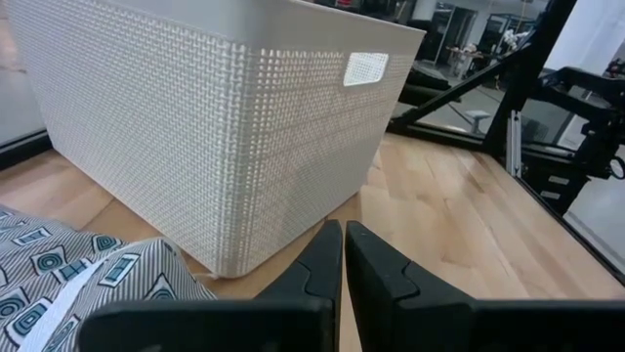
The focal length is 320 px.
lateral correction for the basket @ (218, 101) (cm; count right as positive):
-6.2
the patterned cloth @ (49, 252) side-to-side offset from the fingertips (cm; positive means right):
-16.1
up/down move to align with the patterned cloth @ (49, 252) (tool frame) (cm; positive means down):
4.4
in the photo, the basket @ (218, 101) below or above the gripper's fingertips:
above
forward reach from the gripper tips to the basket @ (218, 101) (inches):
3.0
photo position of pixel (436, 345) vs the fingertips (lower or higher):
lower
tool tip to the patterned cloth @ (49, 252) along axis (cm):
5.5
